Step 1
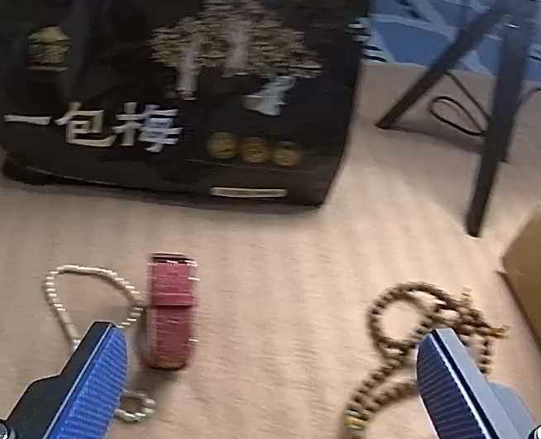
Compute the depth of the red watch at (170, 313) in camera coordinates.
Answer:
Approx. 22.0 centimetres.
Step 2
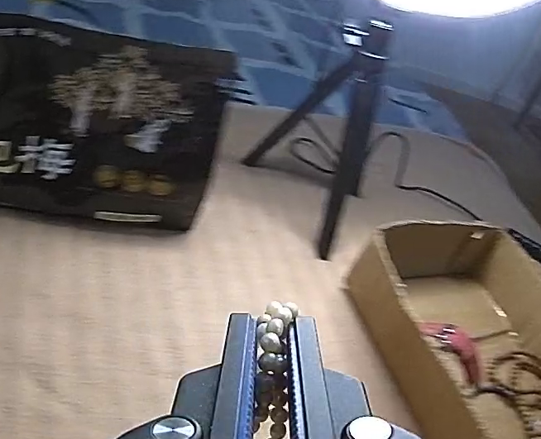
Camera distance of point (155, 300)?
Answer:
Approx. 34.5 centimetres.
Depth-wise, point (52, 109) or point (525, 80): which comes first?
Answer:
Point (52, 109).
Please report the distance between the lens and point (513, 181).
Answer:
Approx. 157.6 centimetres.
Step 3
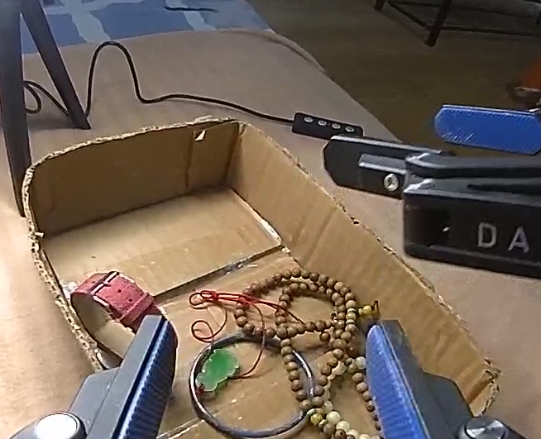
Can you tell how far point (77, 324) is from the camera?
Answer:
Approx. 21.5 centimetres.
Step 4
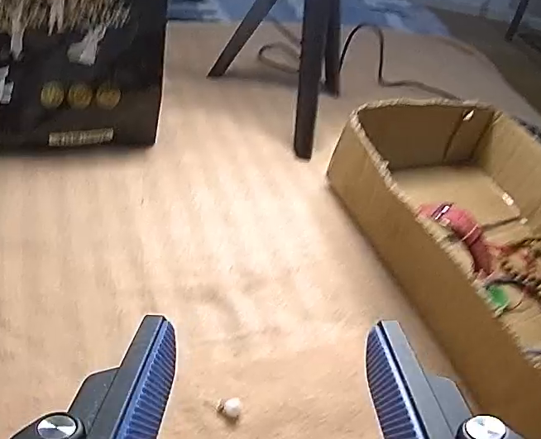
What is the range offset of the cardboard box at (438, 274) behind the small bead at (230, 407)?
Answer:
Approx. 3.8 centimetres.
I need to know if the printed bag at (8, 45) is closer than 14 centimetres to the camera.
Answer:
Nope.
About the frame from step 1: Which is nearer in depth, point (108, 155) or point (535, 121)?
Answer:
Point (108, 155).
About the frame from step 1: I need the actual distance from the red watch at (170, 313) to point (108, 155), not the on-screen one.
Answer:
Approx. 13.3 centimetres.
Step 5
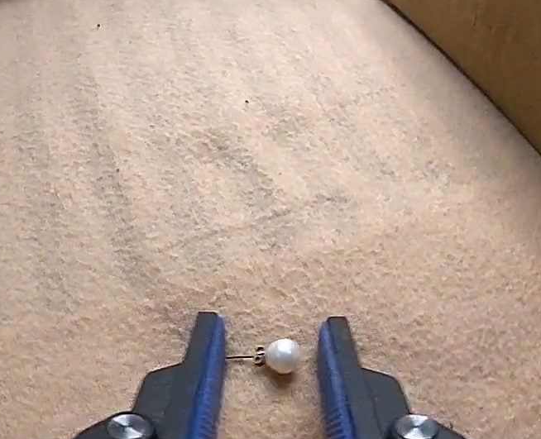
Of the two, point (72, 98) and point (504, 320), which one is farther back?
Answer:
Point (72, 98).
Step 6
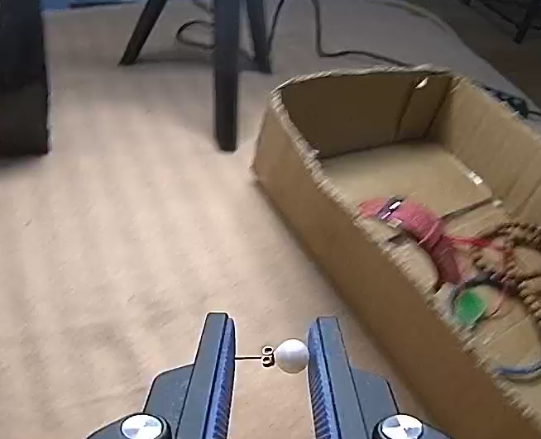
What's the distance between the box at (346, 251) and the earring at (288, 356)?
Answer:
Approx. 12.0 centimetres.
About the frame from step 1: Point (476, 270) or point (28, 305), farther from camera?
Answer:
Point (476, 270).
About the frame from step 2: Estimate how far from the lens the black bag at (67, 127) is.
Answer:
Approx. 33.6 centimetres.
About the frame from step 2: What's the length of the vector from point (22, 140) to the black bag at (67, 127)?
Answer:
Approx. 3.4 centimetres.
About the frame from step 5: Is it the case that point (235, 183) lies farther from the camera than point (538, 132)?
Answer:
Nope.
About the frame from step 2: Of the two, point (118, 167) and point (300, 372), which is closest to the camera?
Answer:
Point (300, 372).
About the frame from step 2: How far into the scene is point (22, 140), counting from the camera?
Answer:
Approx. 32.8 centimetres.
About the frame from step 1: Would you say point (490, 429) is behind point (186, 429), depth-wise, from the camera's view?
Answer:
Nope.
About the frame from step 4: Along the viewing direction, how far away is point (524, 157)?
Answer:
Approx. 38.9 centimetres.
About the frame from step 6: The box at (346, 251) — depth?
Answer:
Approx. 23.5 centimetres.
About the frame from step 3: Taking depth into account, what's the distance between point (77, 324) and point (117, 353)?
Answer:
Approx. 6.2 centimetres.
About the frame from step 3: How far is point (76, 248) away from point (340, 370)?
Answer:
Approx. 18.3 centimetres.
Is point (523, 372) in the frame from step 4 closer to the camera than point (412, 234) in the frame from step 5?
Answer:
Nope.
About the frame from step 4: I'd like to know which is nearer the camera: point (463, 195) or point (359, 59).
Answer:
Point (463, 195).
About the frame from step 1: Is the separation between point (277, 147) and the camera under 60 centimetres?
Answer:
Yep.
